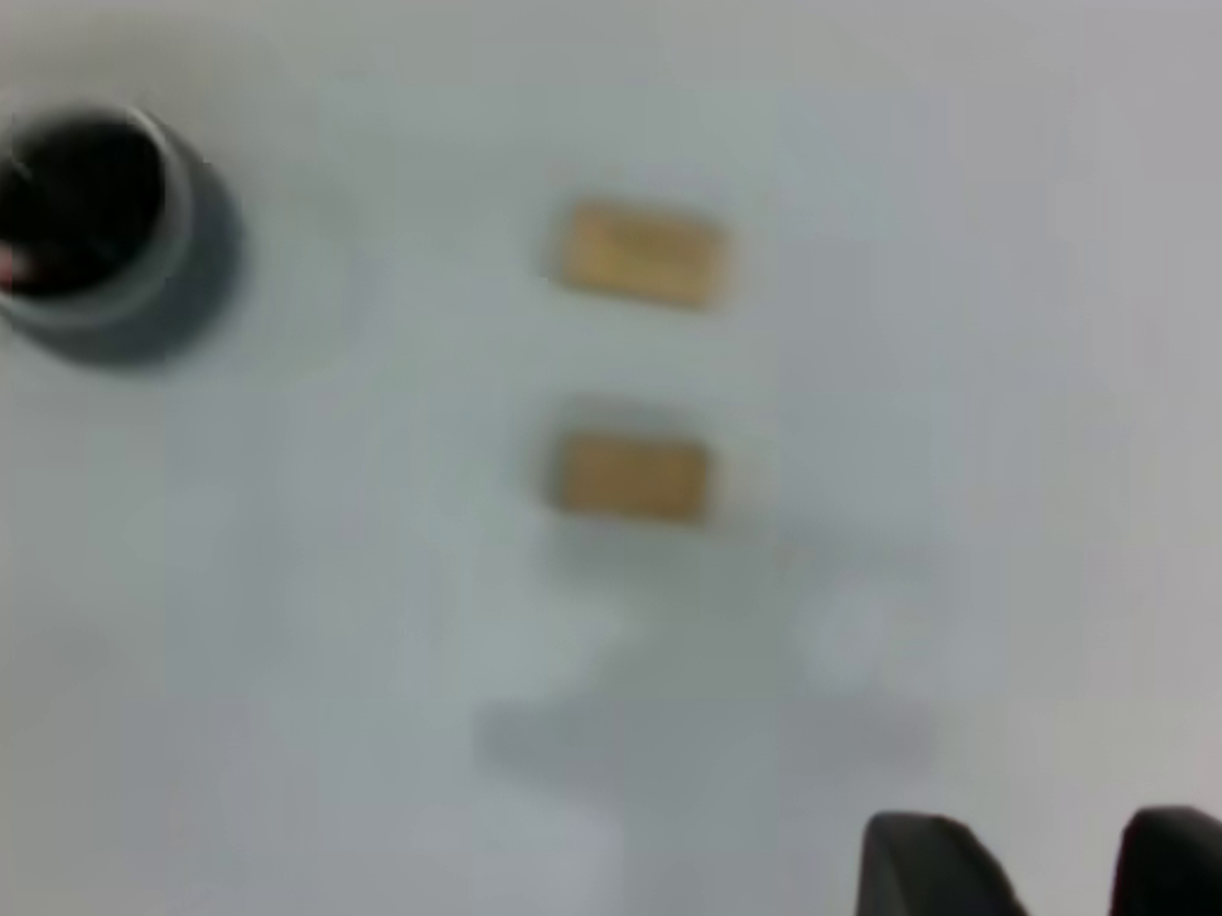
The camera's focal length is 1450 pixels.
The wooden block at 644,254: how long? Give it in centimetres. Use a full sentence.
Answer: Taking its longest dimension, the wooden block at 644,254 measures about 6.1 cm.
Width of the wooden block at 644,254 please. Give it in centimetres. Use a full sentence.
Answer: The breadth of the wooden block at 644,254 is about 3.5 cm.
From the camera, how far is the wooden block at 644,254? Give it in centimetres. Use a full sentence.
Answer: The range from the camera to the wooden block at 644,254 is 57.4 cm.
